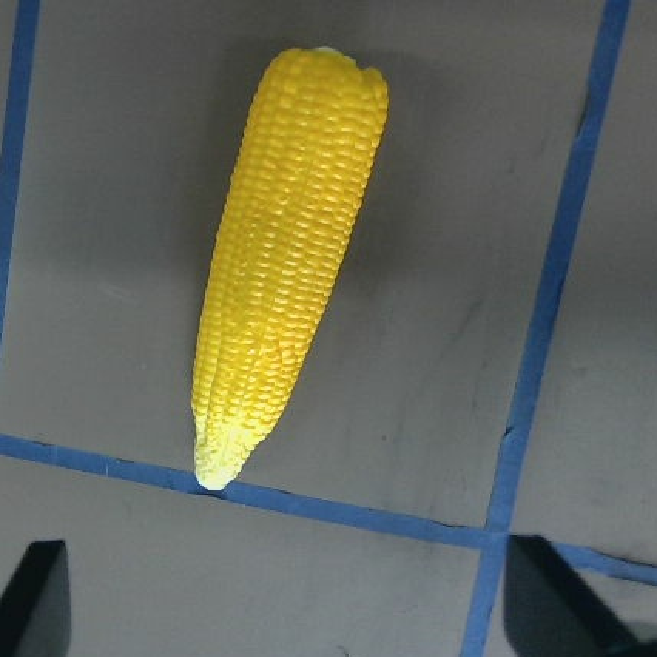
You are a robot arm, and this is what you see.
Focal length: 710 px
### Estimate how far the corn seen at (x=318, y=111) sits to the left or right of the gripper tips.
Right by 2.1 cm.

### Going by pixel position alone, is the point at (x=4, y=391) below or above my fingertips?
Above.

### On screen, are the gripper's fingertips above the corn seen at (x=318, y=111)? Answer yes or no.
No.

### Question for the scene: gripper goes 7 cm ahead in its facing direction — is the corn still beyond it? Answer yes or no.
Yes.

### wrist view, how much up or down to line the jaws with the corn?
Up by 11.3 cm.

